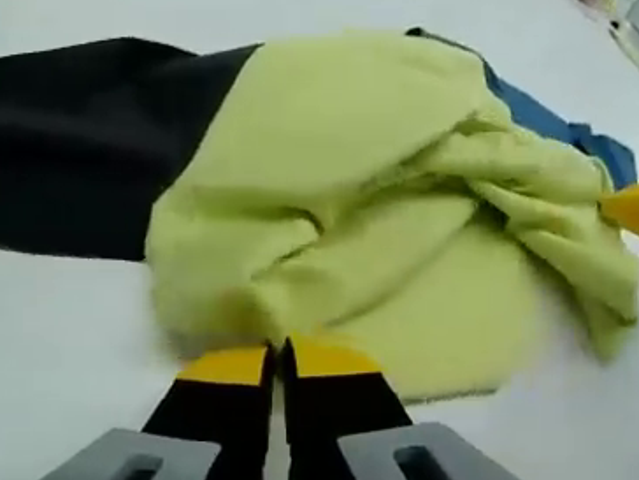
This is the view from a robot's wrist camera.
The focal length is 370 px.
Of pixel column 114, row 303 and the garment seen at column 348, row 211, is the latter farther from the camera? True or false?
=> true
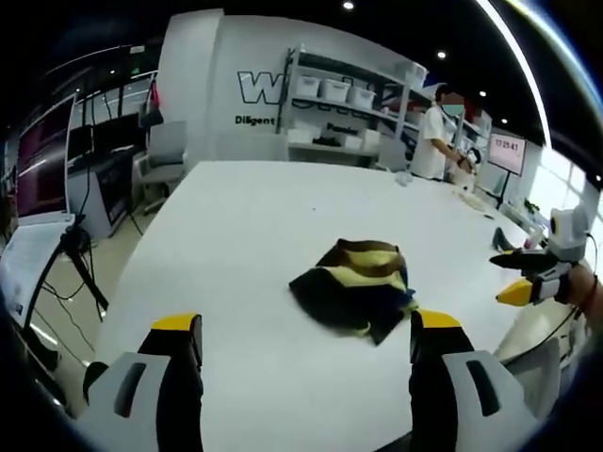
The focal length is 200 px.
Of the white counter seen at column 282, row 198 and the garment seen at column 357, row 284, is the latter farther from the camera? True or false?
=> false
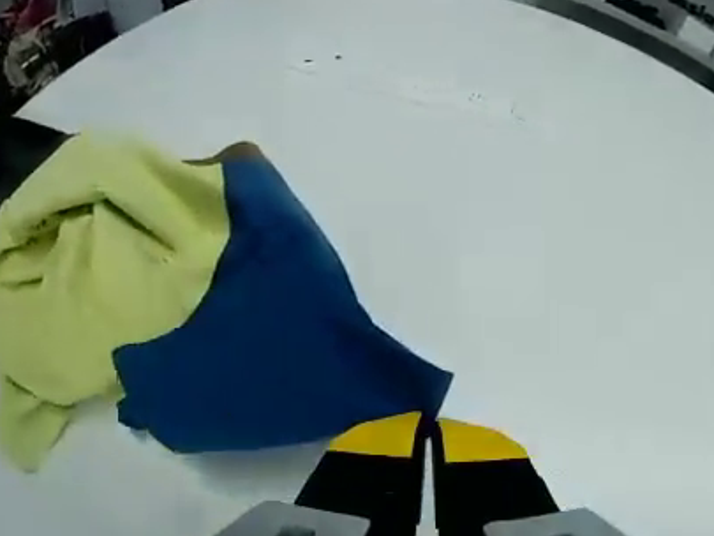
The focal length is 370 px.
Of pixel column 392, row 226 and pixel column 148, row 101, is the latter farther from the camera? True or false?
=> true
